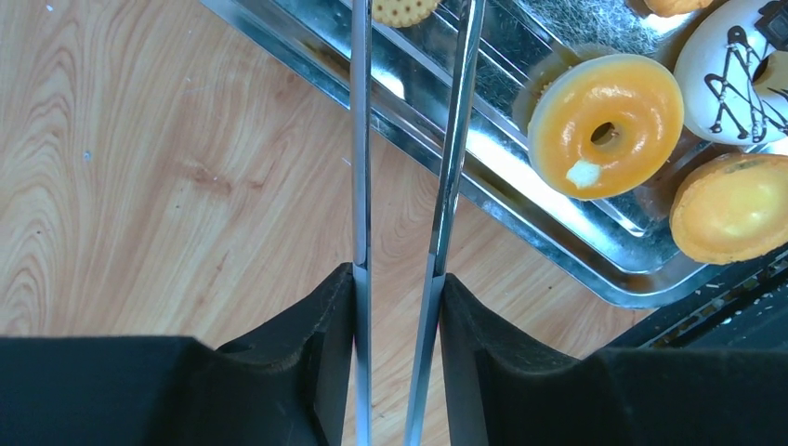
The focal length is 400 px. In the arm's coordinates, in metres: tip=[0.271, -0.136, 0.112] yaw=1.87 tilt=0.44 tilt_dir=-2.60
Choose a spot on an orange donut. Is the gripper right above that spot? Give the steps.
Orange donut: pixel (606, 124)
Spot straight below the gripper: (421, 185)
Error right in the image ≈ 0.089 m
Error up in the image ≈ 0.044 m
Image right, in the arm's axes = (cos(yaw), sin(yaw)) = (cos(1.87), sin(1.87)) = (-0.295, 0.956)
Image up, in the arm's axes = (-sin(yaw), cos(yaw)) = (-0.956, -0.295)
Move = error right × image right + error up × image up = 0.089 × (-0.295, 0.956) + 0.044 × (-0.956, -0.295) = (-0.068, 0.072) m
Goal = tip + move = (0.271, -0.136) + (-0.068, 0.072) = (0.203, -0.064) m
Length of the move = √((-0.068)² + 0.072²) = 0.099 m
Lined up (within 0.02 m)? 0.099 ≥ 0.02, so no
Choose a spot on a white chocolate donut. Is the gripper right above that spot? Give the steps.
White chocolate donut: pixel (734, 106)
Spot straight below the gripper: (421, 185)
Error right in the image ≈ 0.137 m
Error up in the image ≈ 0.056 m
Image right, in the arm's axes = (cos(yaw), sin(yaw)) = (cos(1.87), sin(1.87)) = (-0.295, 0.956)
Image up, in the arm's axes = (-sin(yaw), cos(yaw)) = (-0.956, -0.295)
Move = error right × image right + error up × image up = 0.137 × (-0.295, 0.956) + 0.056 × (-0.956, -0.295) = (-0.094, 0.114) m
Goal = tip + move = (0.271, -0.136) + (-0.094, 0.114) = (0.177, -0.022) m
Length of the move = √((-0.094)² + 0.114²) = 0.148 m
Lined up (within 0.02 m)? 0.148 ≥ 0.02, so no
